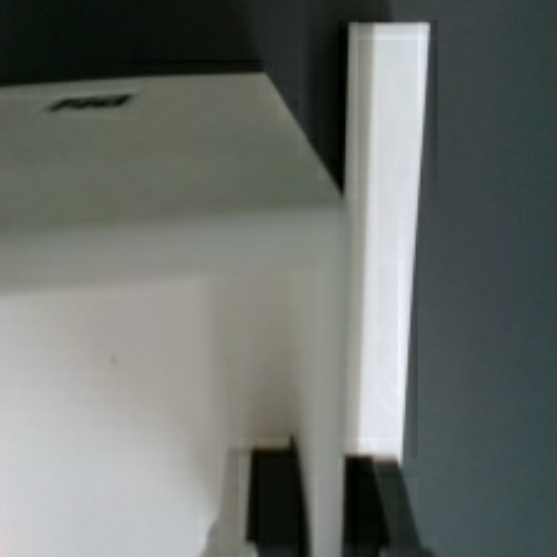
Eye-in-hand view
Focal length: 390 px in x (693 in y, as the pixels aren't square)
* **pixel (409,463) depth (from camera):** 21.4 cm
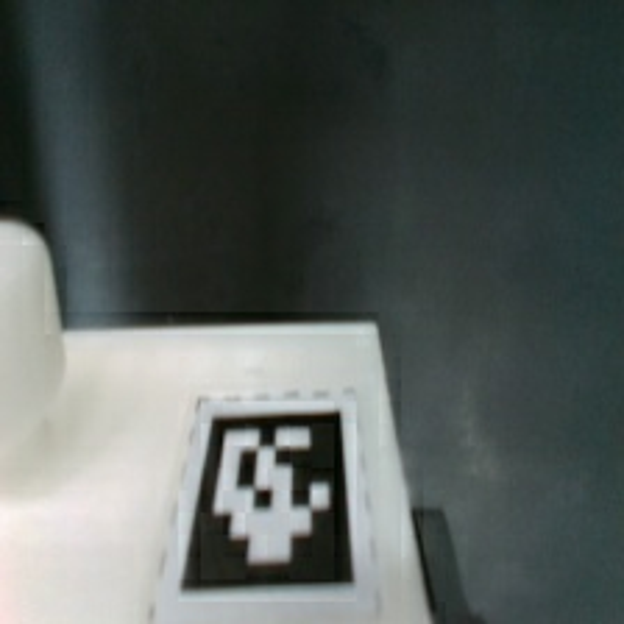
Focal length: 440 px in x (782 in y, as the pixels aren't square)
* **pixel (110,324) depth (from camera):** 13.9 cm
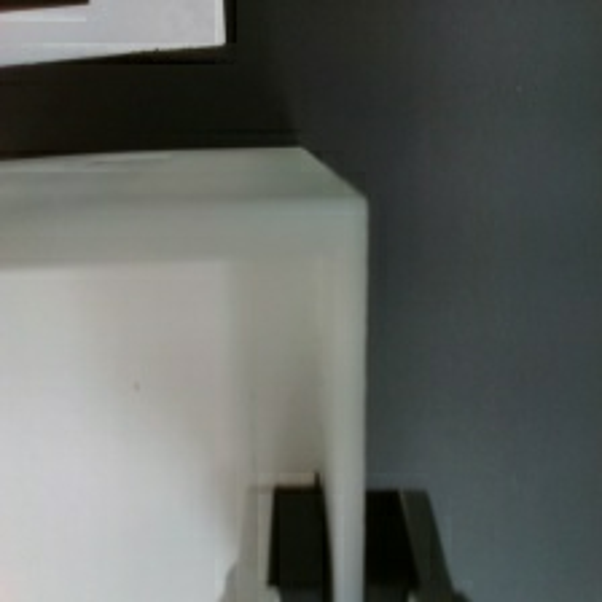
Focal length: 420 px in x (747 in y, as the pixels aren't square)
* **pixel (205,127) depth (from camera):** 17.1 cm
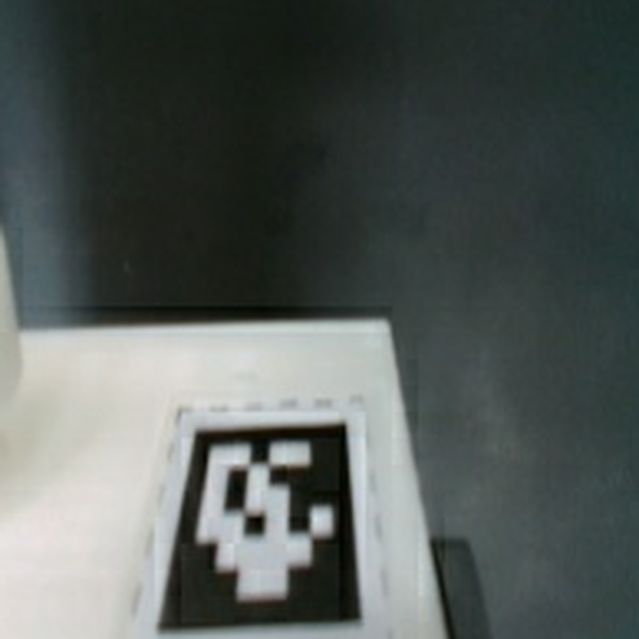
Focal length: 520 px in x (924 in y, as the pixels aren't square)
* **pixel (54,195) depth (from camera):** 13.4 cm
